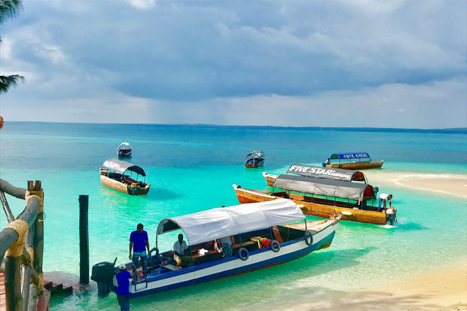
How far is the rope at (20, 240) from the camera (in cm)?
368.2
